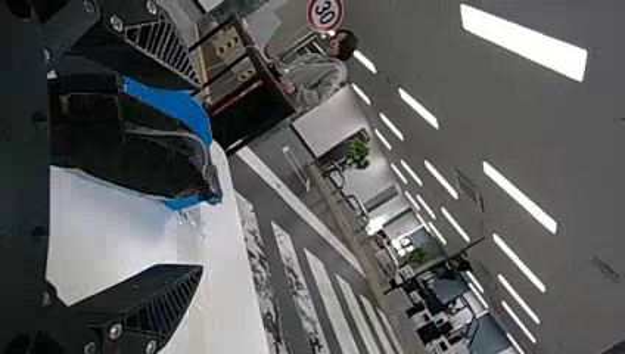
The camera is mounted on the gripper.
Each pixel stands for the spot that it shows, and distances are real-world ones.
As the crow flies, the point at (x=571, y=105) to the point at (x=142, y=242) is 10 feet.
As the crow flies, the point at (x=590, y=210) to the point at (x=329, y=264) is 10 feet.
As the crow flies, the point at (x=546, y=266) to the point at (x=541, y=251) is 1 foot.
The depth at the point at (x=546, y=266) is 16 feet.
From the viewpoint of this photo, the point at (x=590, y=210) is 10 feet away.
